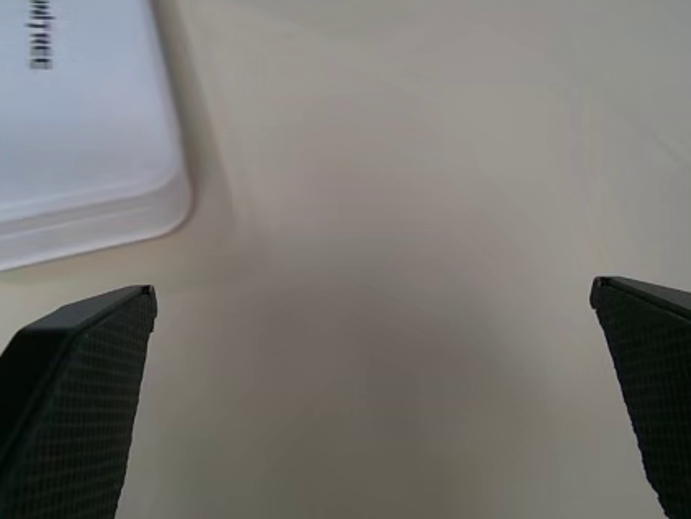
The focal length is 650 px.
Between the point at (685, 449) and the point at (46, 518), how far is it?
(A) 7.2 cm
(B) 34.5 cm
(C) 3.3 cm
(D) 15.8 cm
A
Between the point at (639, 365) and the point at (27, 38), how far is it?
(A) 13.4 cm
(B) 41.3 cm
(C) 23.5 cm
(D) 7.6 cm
C
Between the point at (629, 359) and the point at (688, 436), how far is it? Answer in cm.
1.7 cm
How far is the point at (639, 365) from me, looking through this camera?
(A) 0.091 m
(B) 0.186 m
A
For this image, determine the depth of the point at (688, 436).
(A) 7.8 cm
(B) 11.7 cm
A
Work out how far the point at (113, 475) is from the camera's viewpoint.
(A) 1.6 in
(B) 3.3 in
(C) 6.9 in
B
